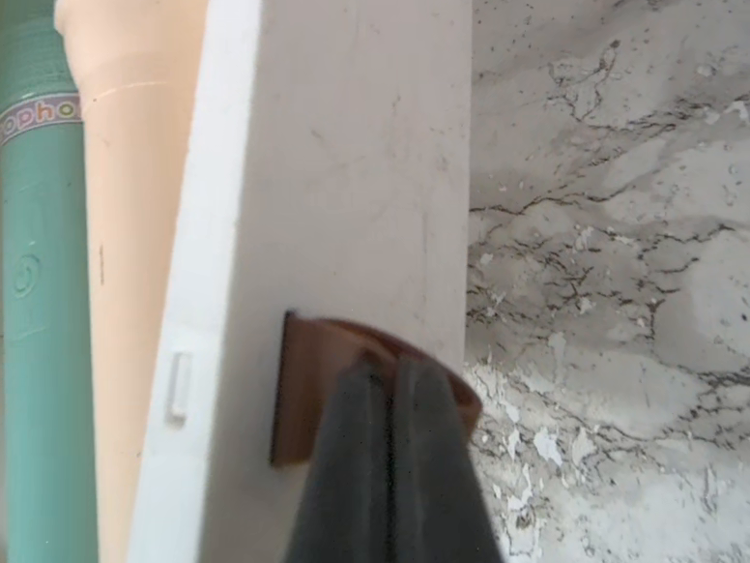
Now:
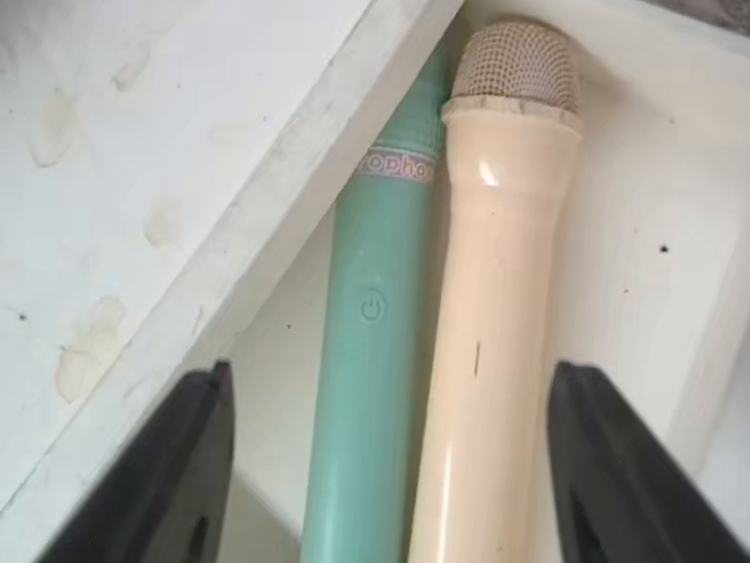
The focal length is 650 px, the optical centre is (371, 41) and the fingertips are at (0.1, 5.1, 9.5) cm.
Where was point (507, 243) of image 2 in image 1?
[109, 121]
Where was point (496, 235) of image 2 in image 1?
[99, 119]
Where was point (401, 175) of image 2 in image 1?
[39, 123]
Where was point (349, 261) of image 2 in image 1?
[4, 241]
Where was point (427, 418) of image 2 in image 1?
[91, 360]
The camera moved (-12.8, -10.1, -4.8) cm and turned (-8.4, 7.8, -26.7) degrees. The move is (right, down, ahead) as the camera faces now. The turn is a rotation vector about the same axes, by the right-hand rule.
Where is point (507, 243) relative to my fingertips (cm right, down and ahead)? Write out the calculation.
In image 1: (109, 121)
Lens distortion: small
Corrected for the turn = (109, 121) rotated by (8.4, -7.8, 26.7) degrees = (14, -126)
Parallax in x = 14 - 507 = -493 px
Pixels from centre = 14 - 371 = -357 px
Depth = (focal length · move right - pixels from centre · move ahead) / parallax = (650 · (-12.8) - (-357) · (-4.8)) / (-493) = (-8320 - 1713.6) / (-493) = -10033.6 / (-493) = 20.4 cm
Right of the camera ≈ 4.3 cm
Down from the camera ≈ 5.9 cm
From the fingertips = (right, down, depth) - fingertips = (4.3, 5.9, 20.4) - (0.1, 5.1, 9.5) = (4.2, 0.8, 10.9) cm
Is that point where the fingertips would close? no
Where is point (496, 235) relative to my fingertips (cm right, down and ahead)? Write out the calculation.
In image 1: (99, 119)
Lens distortion: small
Corrected for the turn = (99, 119) rotated by (8.4, -7.8, 26.7) degrees = (4, -133)
Parallax in x = 4 - 496 = -492 px
Pixels from centre = 4 - 371 = -367 px
Depth = (focal length · move right - pixels from centre · move ahead) / parallax = (650 · (-12.8) - (-367) · (-4.8)) / (-492) = (-8320 - 1761.6) / (-492) = -10081.6 / (-492) = 20.5 cm
Right of the camera ≈ 3.9 cm
Down from the camera ≈ 5.7 cm
From the fingertips = (right, down, depth) - fingertips = (3.9, 5.7, 20.5) - (0.1, 5.1, 9.5) = (3.8, 0.6, 11.0) cm
Is that point where the fingertips would close? no
